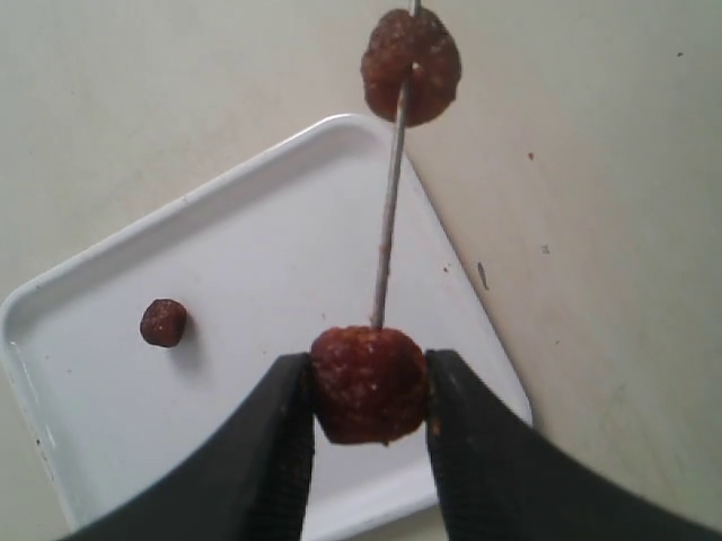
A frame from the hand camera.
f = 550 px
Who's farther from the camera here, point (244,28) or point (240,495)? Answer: point (244,28)
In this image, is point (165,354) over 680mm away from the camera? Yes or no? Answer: no
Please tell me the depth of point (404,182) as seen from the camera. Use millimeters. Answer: 278mm
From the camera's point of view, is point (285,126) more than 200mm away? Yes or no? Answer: yes
